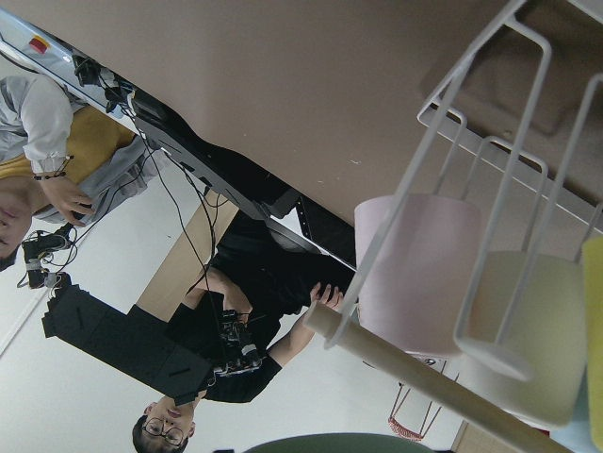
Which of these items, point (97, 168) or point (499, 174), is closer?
point (499, 174)

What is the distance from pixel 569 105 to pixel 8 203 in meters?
1.38

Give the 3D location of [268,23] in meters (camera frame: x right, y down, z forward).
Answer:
(-0.024, -0.147, 0.313)

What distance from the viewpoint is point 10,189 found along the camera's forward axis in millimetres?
1256

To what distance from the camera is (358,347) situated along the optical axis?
0.19 m

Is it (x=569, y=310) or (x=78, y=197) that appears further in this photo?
(x=78, y=197)

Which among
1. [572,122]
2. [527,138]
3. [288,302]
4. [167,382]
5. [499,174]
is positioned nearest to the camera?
[572,122]

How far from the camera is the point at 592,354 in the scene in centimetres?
18.0

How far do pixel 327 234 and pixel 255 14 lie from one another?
357mm

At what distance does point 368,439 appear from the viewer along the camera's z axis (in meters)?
0.18

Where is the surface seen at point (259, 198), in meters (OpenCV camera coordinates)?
(-0.062, -0.045, 0.643)

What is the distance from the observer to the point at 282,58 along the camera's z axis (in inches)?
13.54

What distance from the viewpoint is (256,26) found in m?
0.32

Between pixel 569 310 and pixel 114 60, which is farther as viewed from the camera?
pixel 114 60

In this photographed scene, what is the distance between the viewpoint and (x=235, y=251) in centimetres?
166.5

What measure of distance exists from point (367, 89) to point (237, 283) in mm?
1432

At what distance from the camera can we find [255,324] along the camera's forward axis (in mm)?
1703

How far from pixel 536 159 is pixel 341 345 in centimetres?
18.3

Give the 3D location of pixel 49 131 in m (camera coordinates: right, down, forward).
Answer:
(-0.661, -0.255, 1.145)

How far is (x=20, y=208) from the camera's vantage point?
4.102 feet

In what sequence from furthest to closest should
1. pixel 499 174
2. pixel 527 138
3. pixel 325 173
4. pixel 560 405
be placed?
pixel 325 173 → pixel 499 174 → pixel 527 138 → pixel 560 405

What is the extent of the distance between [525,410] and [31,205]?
143.2cm

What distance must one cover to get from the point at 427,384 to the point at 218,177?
49.6 centimetres
